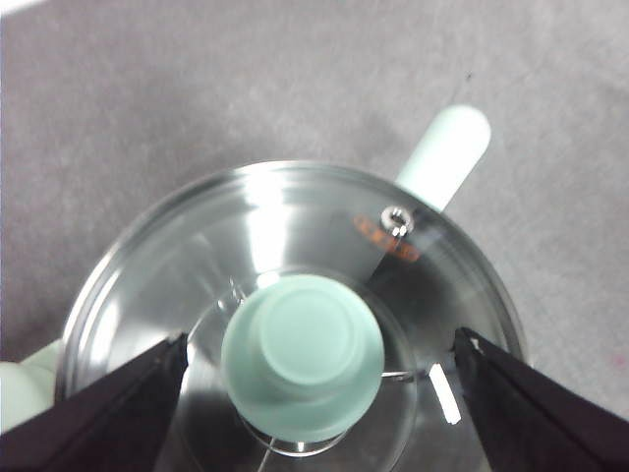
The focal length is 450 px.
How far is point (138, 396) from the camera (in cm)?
9.5
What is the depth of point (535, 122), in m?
0.390
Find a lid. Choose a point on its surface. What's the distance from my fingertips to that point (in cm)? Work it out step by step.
Where the fingertips would meet: pixel (325, 343), depth ≈ 12.3 cm
Lid: pixel (252, 226), depth ≈ 18.0 cm
Forward = object depth - fingertip depth = 18.0 - 12.3 = 5.7 cm
Right of the fingertips ≈ -2.9 cm
Down from the fingertips ≈ -3.4 cm
Total distance = √(forward² + right² + down²) = √(5.7² + (-2.9)² + (-3.4)²) = 7.2 cm
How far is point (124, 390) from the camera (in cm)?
9.0
